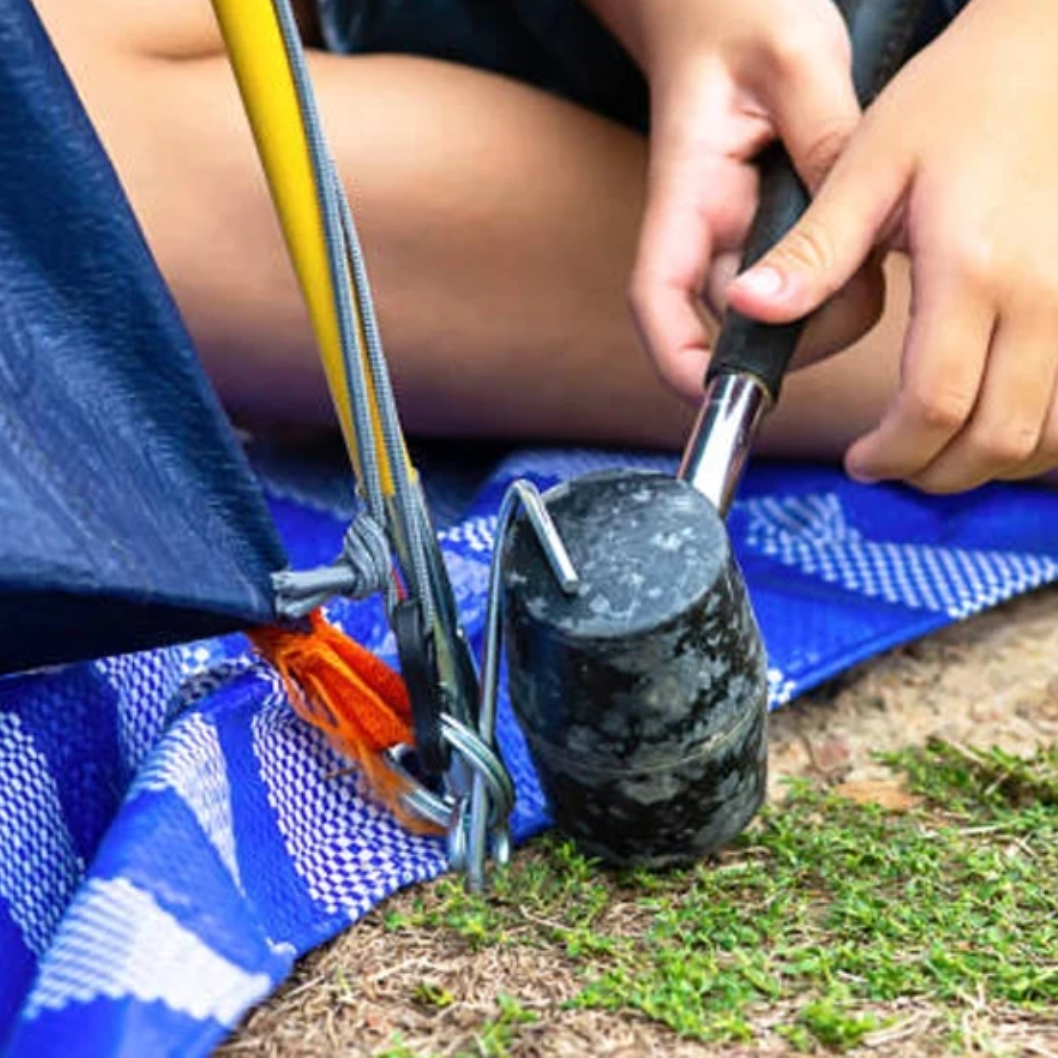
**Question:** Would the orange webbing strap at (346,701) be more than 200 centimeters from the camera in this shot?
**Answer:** No.

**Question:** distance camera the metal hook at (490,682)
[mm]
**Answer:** 691 millimeters.

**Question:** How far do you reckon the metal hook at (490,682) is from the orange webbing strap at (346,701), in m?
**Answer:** 0.043 meters.

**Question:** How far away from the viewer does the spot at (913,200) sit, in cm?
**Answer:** 72.1 centimeters.

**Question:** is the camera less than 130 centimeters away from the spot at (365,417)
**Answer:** Yes.

